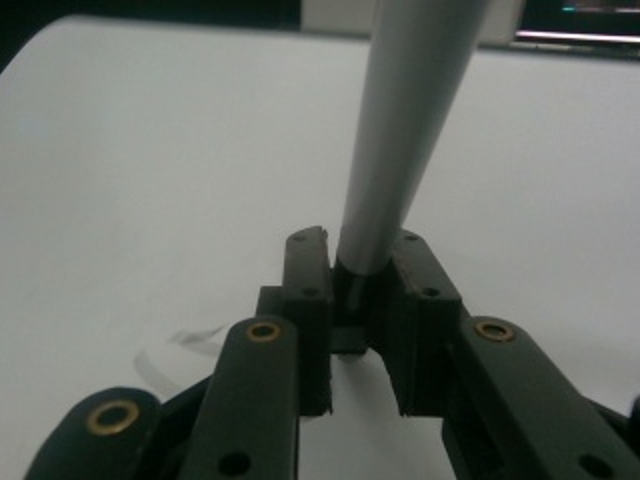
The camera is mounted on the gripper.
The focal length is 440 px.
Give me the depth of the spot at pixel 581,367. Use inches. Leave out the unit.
3.8
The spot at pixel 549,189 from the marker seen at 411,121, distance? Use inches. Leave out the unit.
3.1
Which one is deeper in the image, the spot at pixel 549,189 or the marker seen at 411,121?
spot at pixel 549,189
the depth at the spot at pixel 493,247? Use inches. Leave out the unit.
4.6
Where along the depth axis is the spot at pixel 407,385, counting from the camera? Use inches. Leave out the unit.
3.1
